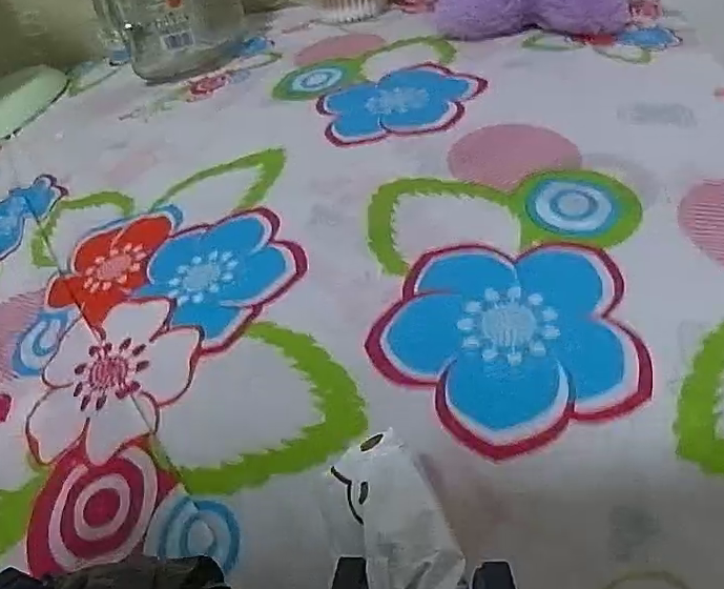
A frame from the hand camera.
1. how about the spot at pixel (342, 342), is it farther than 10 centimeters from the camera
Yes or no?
Yes
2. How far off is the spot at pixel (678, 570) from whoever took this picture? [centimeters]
12.0 centimeters
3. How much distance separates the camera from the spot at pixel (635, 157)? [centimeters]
24.5 centimeters
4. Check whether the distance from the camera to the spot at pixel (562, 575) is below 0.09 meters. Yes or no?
No
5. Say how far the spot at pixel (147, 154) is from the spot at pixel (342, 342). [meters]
0.207 meters
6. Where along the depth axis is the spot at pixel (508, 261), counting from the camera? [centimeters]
20.8 centimeters
